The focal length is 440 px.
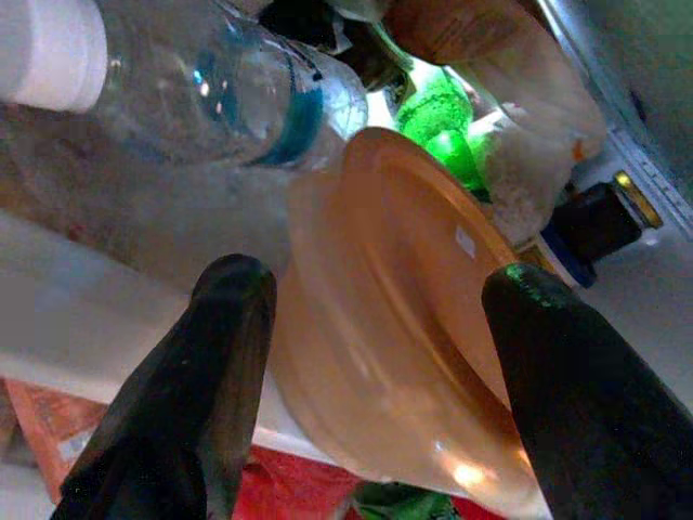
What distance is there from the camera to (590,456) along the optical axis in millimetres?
63

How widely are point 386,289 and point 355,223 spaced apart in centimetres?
1.8

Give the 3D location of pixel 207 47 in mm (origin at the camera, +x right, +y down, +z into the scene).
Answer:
(-43, -64, 132)

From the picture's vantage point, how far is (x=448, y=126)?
1.172ft

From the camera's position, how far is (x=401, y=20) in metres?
0.276

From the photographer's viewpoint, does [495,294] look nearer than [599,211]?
Yes

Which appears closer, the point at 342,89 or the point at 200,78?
the point at 200,78

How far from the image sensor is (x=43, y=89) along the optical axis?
98 mm

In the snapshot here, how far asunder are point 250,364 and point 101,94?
8.2cm

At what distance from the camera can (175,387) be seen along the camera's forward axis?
0.061 m

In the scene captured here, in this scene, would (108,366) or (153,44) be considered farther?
(153,44)

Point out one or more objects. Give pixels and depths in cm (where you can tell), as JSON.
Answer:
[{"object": "round orange lidded container", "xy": [390, 358], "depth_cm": 9.5}, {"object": "clear water bottle", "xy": [217, 86]}]

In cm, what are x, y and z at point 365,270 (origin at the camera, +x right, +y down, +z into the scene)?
(0.3, 0.3, 10.3)

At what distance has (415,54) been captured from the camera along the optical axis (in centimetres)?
29.3

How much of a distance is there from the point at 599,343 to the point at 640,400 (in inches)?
0.43

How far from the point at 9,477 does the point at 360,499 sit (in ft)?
0.670

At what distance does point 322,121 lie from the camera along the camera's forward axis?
181 millimetres

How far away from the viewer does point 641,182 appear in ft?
1.445
